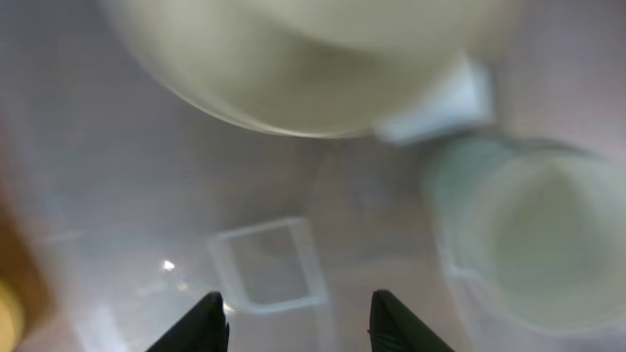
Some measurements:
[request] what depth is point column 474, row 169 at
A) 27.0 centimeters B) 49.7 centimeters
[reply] A
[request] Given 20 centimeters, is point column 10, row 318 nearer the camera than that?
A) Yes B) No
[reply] B
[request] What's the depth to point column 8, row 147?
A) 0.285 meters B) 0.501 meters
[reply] A
